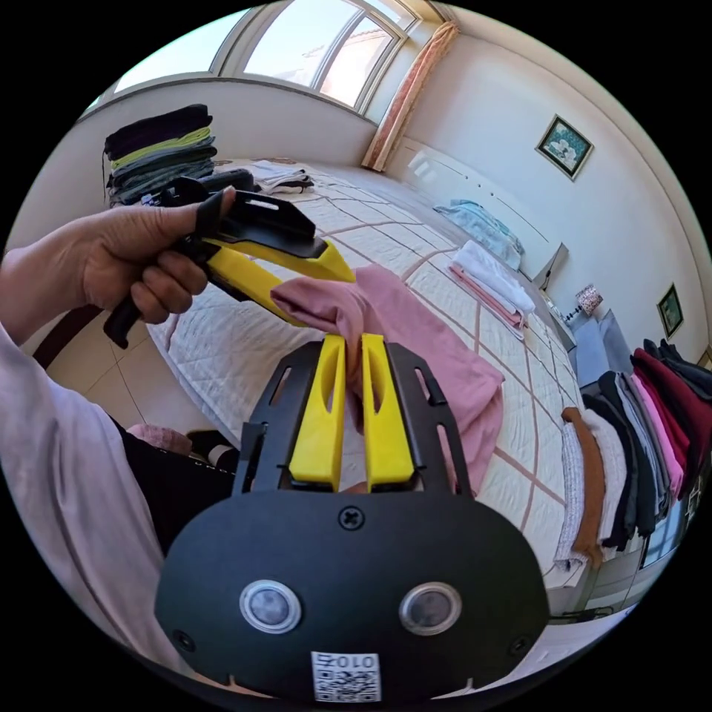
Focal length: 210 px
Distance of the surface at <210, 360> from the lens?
9.0 inches

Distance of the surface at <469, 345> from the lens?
14.9 inches

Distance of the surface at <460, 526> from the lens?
1.6 inches

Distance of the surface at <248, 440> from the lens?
2.7 inches

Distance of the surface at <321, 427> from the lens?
2.9 inches

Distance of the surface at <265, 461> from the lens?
2.4 inches

